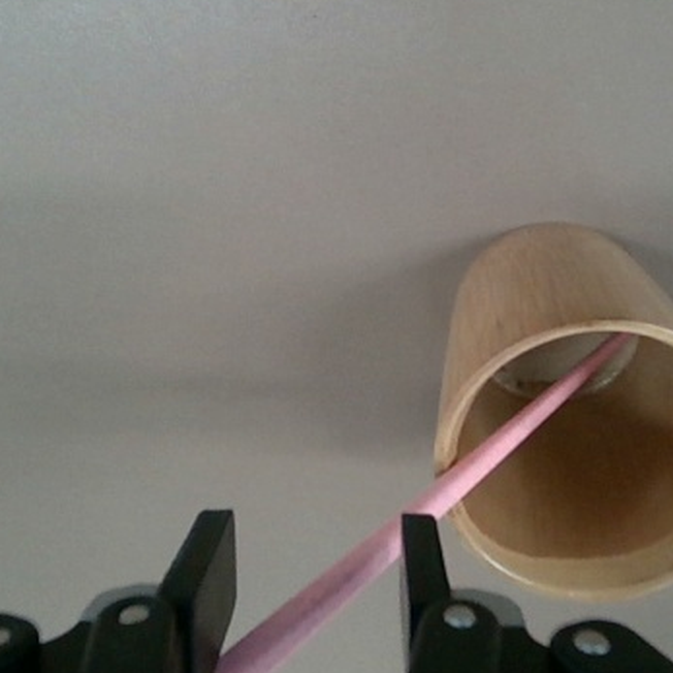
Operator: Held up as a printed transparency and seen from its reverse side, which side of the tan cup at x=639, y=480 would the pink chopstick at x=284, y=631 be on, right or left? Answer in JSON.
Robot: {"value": "right"}
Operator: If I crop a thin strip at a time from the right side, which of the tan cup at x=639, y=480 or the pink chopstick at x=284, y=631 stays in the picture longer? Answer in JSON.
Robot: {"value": "the pink chopstick"}
